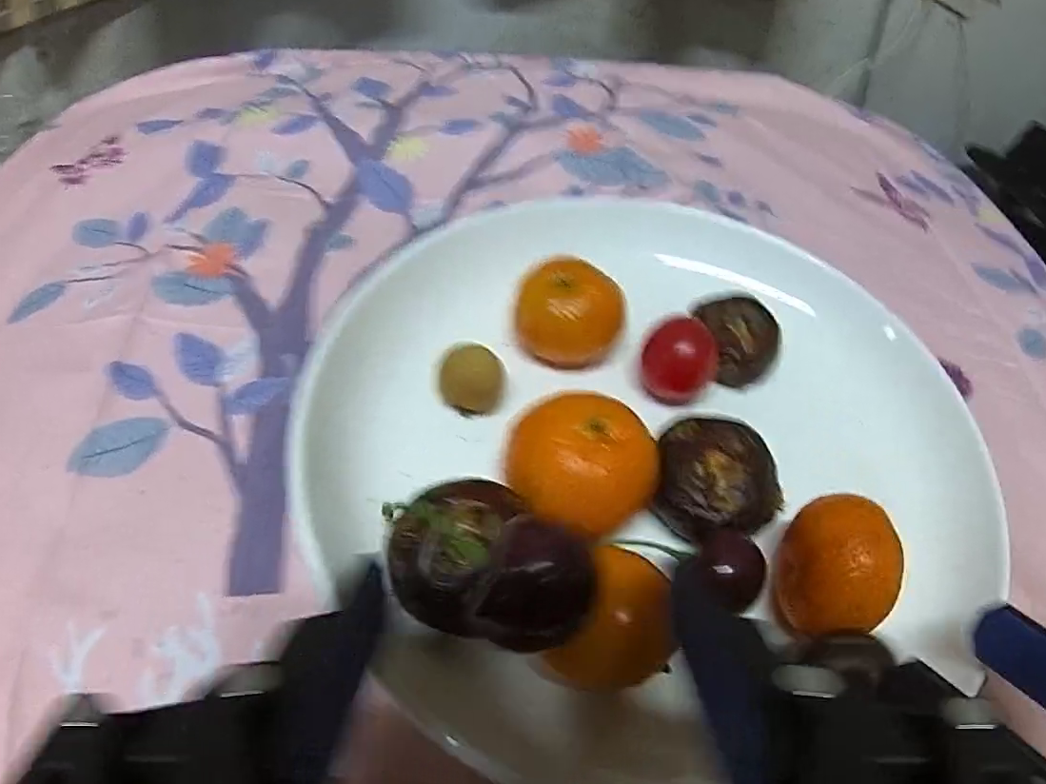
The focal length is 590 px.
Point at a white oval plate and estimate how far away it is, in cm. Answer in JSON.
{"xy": [897, 368], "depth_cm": 22.3}
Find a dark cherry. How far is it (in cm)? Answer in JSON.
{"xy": [540, 592], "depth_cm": 12.2}
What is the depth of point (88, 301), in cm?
22.9
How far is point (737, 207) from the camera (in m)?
0.32
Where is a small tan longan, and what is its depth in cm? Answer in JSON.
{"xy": [470, 378], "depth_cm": 19.7}
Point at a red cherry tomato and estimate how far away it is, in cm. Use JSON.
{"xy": [678, 359], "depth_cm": 20.4}
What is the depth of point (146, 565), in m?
0.16
